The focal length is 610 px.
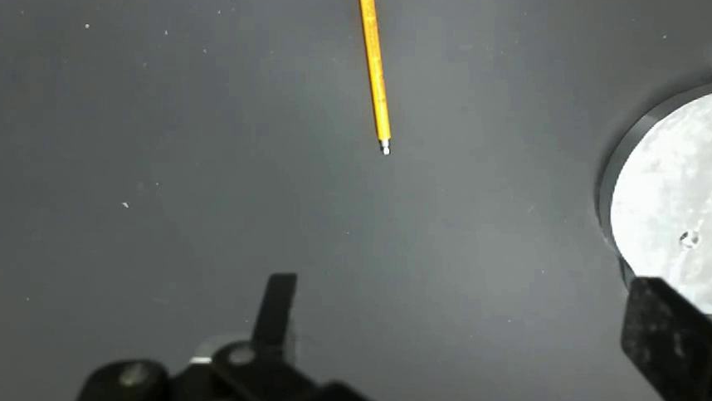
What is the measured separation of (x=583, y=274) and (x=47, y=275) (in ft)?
1.30

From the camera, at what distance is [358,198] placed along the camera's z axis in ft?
1.41

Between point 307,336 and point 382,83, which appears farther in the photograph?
point 307,336

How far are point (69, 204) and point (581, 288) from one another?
1.248ft

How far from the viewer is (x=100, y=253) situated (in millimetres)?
424

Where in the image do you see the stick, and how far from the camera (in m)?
(372, 40), 0.384 m

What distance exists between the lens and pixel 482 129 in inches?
16.49

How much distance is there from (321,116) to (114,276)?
0.19 m

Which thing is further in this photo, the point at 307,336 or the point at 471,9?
the point at 307,336

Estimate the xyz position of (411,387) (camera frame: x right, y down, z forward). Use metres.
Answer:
(0.045, 0.152, 0.491)

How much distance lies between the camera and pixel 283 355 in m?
0.12

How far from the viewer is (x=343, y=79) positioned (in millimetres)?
396

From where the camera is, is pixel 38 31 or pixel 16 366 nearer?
pixel 38 31

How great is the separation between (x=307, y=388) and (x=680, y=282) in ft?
1.42

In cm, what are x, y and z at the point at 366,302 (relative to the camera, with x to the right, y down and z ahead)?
(0.8, 7.7, 45.8)

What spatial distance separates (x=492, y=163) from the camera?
0.43 meters

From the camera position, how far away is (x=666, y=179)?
0.42m

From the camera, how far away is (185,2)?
0.37 metres
